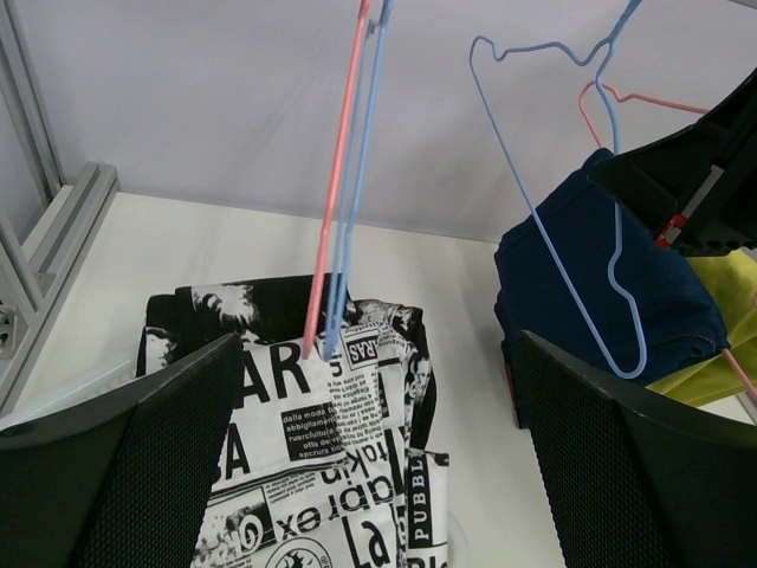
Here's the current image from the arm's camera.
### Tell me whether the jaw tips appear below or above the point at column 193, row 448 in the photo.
Above.

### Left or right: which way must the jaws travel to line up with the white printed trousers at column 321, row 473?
Left.

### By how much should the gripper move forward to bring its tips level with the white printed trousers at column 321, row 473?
0.033 m.

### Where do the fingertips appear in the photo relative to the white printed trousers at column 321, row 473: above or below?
Above.

